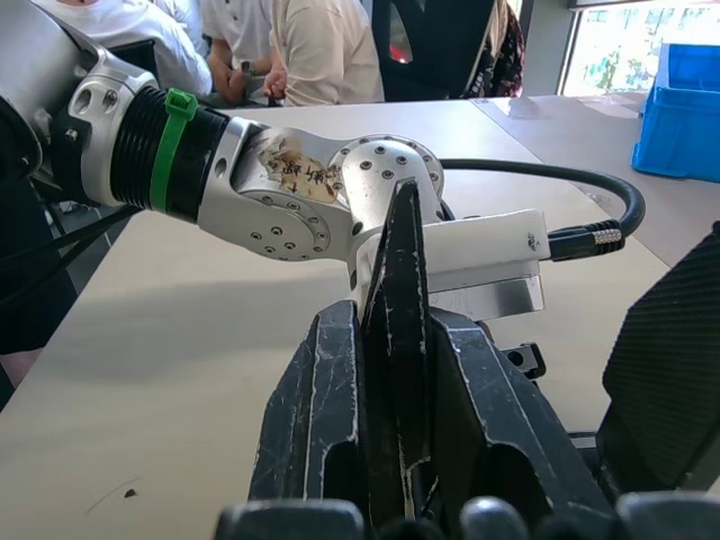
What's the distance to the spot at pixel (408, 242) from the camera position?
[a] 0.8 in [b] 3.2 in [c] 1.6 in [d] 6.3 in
b
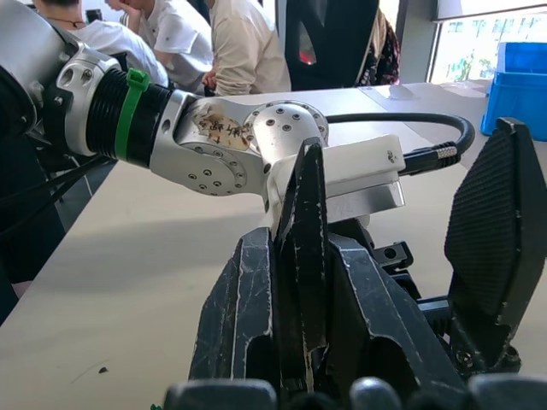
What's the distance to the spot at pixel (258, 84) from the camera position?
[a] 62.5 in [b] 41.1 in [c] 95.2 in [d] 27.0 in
b
